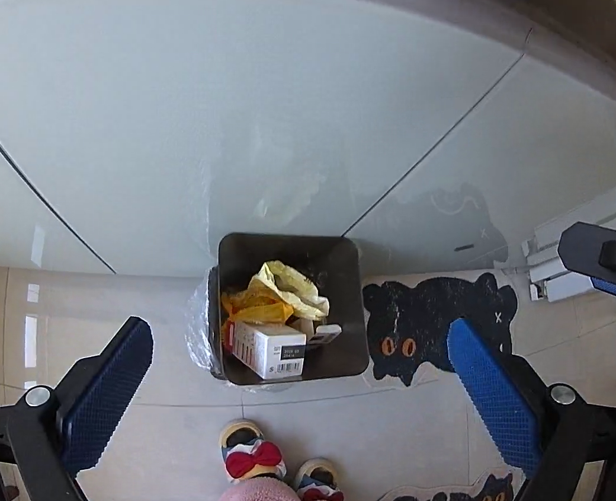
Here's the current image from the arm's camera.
**Guess how far the point at x=123, y=344 is from the lens. Answer in cm. Digits only.**
8.7

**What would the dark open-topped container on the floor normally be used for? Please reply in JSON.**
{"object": "trash bin", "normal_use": "holding rubbish until it is thrown out"}

**What distance separates the dark square trash bin near x=350, y=250 from the camera, in cm? Digits only.**
52.3

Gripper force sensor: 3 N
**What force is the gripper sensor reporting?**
3 N

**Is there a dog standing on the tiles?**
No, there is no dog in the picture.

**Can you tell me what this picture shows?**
It looks down on a dark bin holding a white box and yellow packaging, set on a tiled floor against pale panels, with a black cat-shaped mat beside it, someone's bow-topped footwear below and blue-padded gripper fingers on either side.

